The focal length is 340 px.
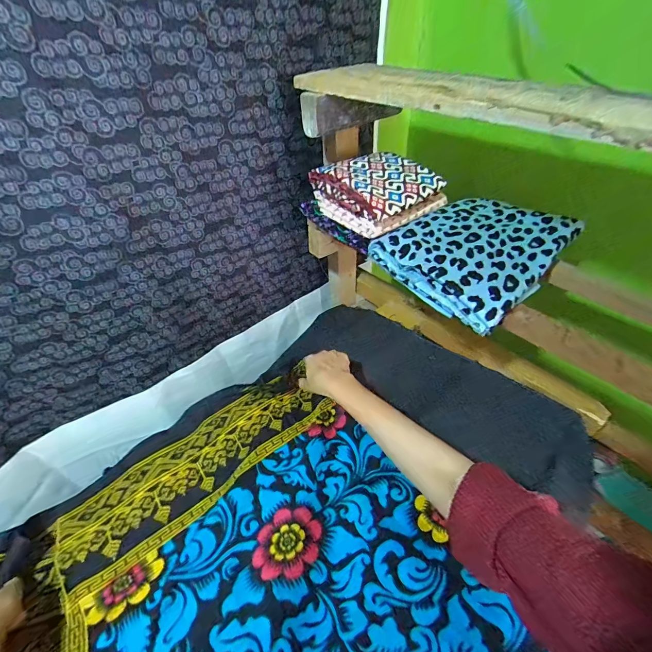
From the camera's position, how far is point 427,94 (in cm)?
39.2

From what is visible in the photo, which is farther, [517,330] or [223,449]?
[223,449]

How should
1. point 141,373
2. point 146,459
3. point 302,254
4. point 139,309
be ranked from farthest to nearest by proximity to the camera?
1. point 302,254
2. point 141,373
3. point 139,309
4. point 146,459

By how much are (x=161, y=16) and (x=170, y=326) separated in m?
0.448

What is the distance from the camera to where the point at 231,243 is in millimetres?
640

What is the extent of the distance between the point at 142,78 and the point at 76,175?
152 millimetres

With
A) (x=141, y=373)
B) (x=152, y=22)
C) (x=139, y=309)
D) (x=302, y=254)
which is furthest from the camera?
(x=302, y=254)

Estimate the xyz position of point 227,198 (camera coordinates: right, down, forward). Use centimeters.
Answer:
(-17.3, -22.5, 59.3)

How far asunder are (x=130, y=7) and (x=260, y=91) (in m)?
0.189

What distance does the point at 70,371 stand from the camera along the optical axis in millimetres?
560

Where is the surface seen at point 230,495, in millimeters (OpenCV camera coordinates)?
(-129, 229, 457)

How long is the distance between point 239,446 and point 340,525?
0.622 ft

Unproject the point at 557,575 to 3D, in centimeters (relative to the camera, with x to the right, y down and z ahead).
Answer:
(18.4, 19.8, 26.8)

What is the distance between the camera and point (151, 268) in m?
0.556

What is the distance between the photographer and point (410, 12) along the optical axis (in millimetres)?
698

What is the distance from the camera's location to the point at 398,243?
48.4 cm

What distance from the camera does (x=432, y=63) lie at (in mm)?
700

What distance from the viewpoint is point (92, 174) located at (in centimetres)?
44.0

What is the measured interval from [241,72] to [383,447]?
0.579 metres

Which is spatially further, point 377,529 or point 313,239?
point 313,239

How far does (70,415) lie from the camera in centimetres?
60.5

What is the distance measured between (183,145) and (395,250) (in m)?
0.352

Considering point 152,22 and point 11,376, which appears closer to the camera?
point 152,22
